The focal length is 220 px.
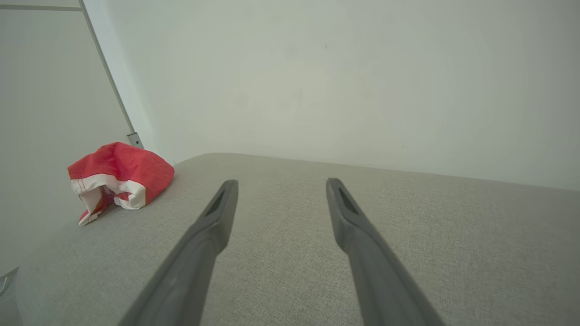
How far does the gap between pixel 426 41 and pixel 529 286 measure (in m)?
0.45

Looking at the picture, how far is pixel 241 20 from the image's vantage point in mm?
622

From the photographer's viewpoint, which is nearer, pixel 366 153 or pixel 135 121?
pixel 366 153

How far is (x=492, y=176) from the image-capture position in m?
0.47

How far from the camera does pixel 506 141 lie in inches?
16.97

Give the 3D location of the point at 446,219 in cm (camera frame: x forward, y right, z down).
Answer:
(26.8, 19.0, 4.8)

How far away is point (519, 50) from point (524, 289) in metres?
0.43

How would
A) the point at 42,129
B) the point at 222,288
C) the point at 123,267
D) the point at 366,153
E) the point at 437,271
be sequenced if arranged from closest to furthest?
the point at 437,271, the point at 222,288, the point at 123,267, the point at 366,153, the point at 42,129

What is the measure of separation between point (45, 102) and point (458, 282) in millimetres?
1314

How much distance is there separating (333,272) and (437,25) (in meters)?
0.50

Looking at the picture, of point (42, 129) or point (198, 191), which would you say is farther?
point (42, 129)

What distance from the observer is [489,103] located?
42.2 cm

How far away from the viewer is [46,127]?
82.1cm

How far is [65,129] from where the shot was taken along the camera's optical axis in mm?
872

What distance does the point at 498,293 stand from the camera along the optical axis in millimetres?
180

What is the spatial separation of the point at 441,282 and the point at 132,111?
1336 millimetres

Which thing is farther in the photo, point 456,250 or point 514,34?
point 514,34

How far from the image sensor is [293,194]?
375mm

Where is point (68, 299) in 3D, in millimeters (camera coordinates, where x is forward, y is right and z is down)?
(269, -284, 153)

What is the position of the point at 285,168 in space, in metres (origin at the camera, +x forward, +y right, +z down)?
(0.493, -0.011, -0.027)

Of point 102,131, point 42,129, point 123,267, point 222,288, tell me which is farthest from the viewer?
point 102,131

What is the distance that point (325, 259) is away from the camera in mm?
243

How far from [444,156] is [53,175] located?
1.35 metres
